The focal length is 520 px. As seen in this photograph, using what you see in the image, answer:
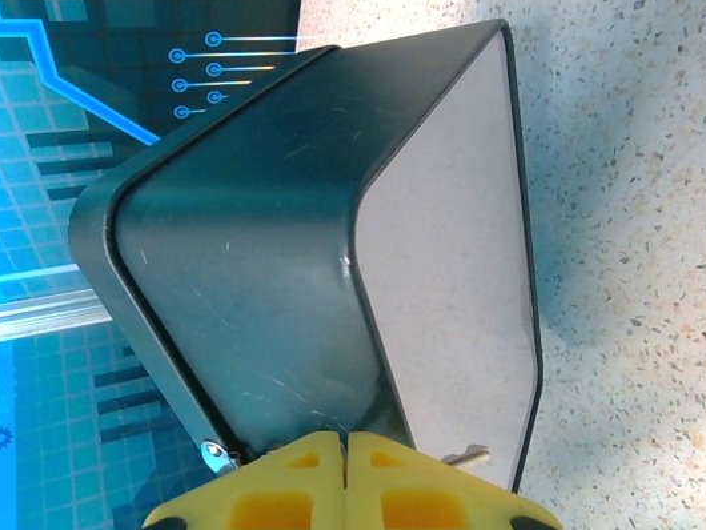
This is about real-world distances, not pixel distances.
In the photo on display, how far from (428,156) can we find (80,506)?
744 mm

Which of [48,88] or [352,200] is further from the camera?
[48,88]

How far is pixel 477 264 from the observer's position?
0.151 metres

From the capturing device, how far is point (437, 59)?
0.143 metres

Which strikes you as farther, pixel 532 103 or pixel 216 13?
pixel 216 13

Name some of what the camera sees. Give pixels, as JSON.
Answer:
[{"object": "key", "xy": [477, 453]}]

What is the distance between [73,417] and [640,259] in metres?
0.757

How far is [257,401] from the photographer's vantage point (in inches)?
4.86

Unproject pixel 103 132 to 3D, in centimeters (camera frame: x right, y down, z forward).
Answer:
(-29.2, -15.5, 59.9)

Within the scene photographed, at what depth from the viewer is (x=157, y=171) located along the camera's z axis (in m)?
0.119

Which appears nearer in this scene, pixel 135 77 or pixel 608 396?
pixel 608 396

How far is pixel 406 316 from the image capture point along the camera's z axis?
4.18 inches

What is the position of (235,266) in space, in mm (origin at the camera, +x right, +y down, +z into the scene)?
(-22, 0, 99)

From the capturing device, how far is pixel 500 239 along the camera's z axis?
0.174 m

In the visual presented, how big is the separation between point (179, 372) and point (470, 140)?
0.319 feet

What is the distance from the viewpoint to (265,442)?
5.33 inches

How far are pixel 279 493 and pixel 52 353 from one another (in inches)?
32.83

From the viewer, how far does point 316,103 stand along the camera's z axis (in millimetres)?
133
